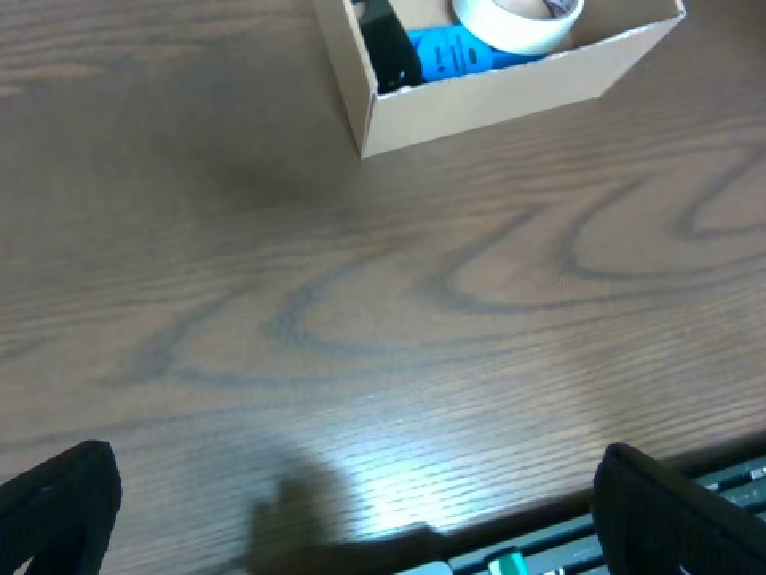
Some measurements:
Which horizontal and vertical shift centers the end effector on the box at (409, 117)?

right 3.5 cm and up 2.7 cm

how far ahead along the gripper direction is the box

25.5 cm

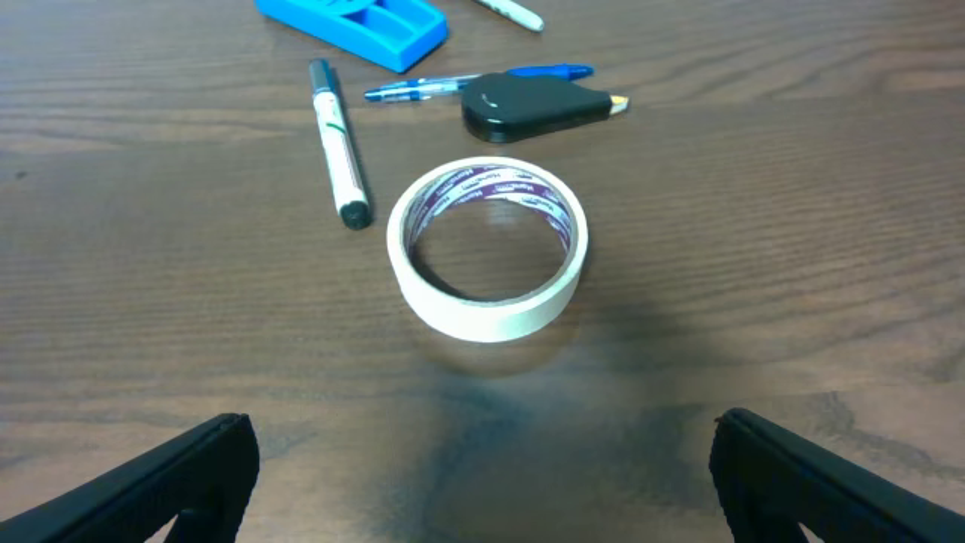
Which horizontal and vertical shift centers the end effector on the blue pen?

left 4.0 cm and up 4.7 cm

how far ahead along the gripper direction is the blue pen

25.0 cm

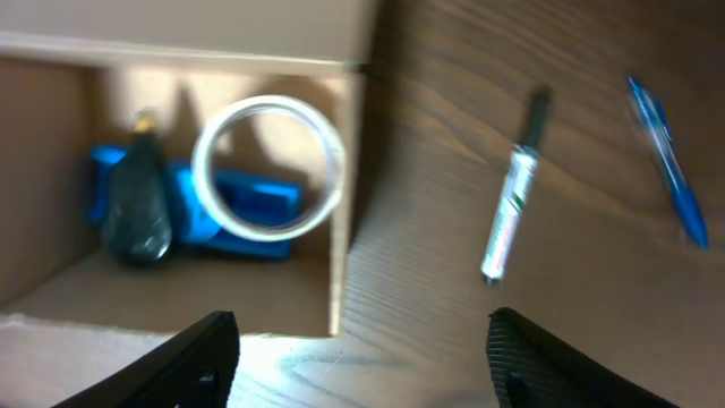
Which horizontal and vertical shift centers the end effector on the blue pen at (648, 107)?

right 19.7 cm and up 2.7 cm

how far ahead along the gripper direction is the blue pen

18.3 cm

